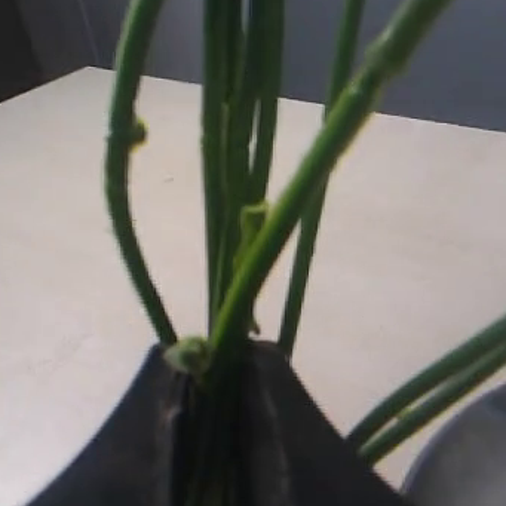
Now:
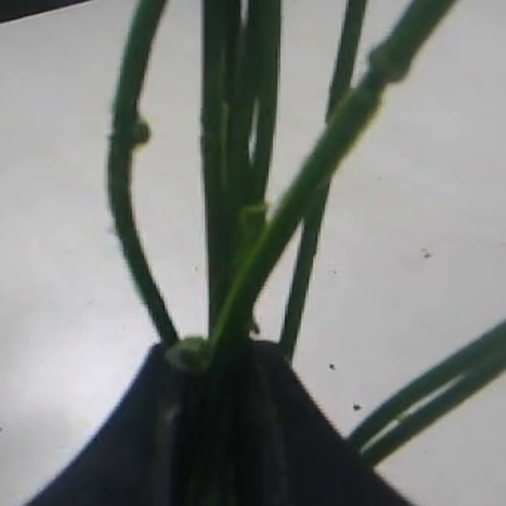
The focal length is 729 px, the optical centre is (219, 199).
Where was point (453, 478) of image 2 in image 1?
out of view
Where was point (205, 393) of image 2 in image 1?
on the gripper
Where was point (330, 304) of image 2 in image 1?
hidden
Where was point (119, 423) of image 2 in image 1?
on the gripper
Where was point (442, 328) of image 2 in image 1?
hidden
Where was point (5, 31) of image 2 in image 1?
out of view
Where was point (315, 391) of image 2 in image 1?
out of view
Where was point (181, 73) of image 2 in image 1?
out of view
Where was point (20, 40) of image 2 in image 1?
out of view
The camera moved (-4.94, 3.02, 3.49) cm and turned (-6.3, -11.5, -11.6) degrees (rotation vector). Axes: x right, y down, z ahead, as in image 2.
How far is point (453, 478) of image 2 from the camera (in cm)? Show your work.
Same point in image 1: out of view, so can't triangulate
Depth by eye ≈ 27.1 cm
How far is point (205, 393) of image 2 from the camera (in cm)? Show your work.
Same point in image 1: it moves with the camera, so can't triangulate
Depth by eye ≈ 9.8 cm
